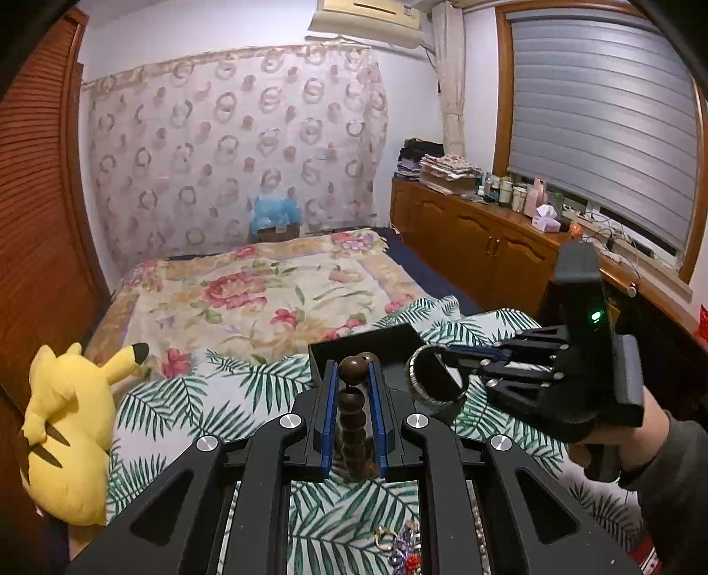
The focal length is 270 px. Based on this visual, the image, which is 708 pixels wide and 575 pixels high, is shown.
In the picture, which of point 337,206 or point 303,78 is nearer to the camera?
point 303,78

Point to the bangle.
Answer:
[436,376]

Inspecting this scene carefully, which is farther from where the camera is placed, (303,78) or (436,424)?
(303,78)

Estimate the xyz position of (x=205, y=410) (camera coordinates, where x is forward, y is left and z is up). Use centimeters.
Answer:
(27.0, 17.6, -12.9)

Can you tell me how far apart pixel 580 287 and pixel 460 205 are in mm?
1621

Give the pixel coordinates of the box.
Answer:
(368, 345)

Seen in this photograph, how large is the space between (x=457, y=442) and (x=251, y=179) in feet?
6.727

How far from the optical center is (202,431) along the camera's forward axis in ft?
0.804

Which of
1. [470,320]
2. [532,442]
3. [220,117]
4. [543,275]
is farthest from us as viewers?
[220,117]

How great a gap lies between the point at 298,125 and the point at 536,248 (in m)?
1.721

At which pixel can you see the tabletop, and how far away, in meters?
[177,407], 0.265 meters

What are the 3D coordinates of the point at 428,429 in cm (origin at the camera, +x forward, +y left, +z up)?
(7.3, -2.2, -3.8)

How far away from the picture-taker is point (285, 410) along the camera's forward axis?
28.5cm

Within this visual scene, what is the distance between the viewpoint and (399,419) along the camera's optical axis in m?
0.080

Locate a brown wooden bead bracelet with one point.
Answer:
(353,412)

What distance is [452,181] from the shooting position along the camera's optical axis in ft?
5.042

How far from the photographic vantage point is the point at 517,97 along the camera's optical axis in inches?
48.23

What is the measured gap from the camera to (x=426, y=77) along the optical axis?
65.51 inches

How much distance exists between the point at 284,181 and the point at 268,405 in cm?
189.2

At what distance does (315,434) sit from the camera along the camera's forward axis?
74mm

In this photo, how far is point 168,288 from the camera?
3.245 ft
